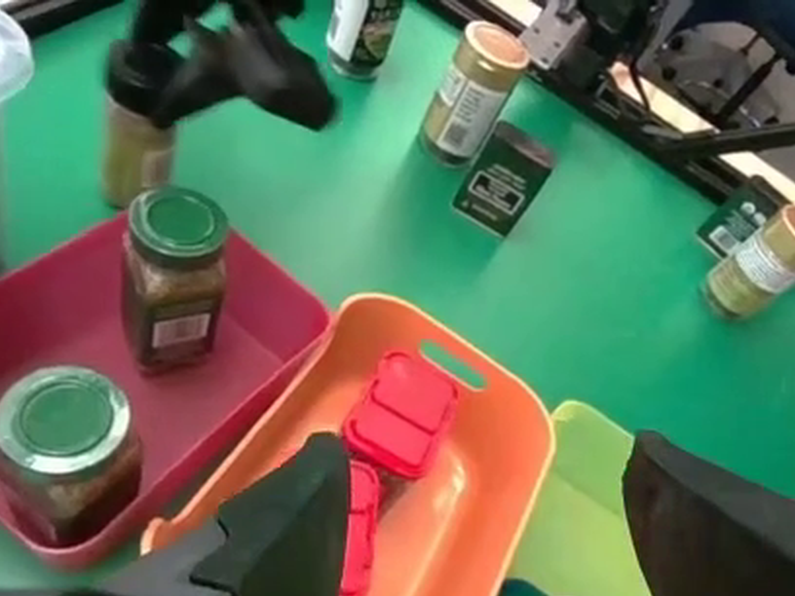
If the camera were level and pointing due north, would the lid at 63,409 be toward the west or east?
west
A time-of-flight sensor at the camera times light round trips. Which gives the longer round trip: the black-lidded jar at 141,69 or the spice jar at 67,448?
the black-lidded jar
